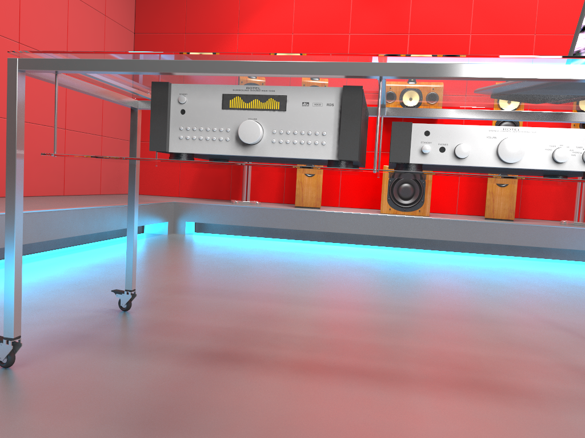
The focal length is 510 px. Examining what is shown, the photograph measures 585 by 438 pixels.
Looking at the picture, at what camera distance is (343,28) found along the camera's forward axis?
4.37 m

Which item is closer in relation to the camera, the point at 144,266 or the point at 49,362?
the point at 49,362

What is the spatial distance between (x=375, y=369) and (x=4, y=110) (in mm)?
3001

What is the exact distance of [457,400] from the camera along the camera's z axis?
1.09 m

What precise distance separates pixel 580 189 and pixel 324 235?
1.87 metres

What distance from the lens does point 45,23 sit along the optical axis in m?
3.51

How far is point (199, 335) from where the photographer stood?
1.44 m

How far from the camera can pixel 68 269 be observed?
7.50 feet

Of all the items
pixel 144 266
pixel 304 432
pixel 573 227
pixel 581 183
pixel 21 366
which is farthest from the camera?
pixel 573 227

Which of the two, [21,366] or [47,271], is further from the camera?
[47,271]

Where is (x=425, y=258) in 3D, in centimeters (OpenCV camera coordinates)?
(88, 26, 332)

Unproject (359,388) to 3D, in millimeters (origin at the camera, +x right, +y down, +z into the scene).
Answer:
(148, 376, 1120)

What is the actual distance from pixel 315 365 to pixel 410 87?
71cm

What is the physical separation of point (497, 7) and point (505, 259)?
6.96ft

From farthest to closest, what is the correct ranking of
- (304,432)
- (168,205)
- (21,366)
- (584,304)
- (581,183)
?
(168,205)
(584,304)
(21,366)
(581,183)
(304,432)

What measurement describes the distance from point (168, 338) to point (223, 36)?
3.75m

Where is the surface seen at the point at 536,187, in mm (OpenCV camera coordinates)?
(2005, -261, 4169)

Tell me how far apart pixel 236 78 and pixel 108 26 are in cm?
364

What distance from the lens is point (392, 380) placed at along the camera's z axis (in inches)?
46.5

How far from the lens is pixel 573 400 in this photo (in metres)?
1.12

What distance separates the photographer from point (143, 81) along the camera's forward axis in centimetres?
130

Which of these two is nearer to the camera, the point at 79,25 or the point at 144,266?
the point at 144,266

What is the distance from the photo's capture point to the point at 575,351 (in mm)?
1484
